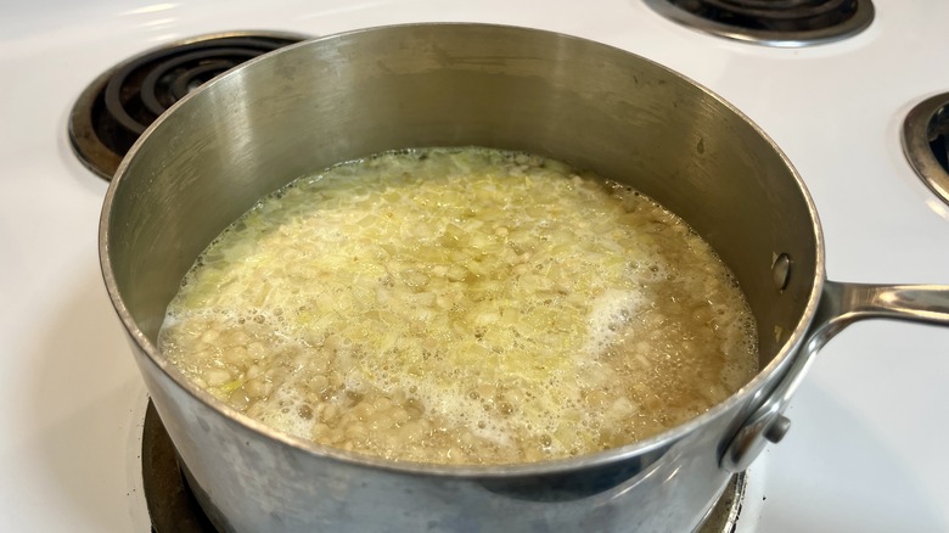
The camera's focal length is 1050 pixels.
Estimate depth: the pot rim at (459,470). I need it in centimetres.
It's 24.3 cm away.
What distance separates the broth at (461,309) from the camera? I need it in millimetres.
About 373 mm.
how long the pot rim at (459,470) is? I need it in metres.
Estimated 0.169 m.
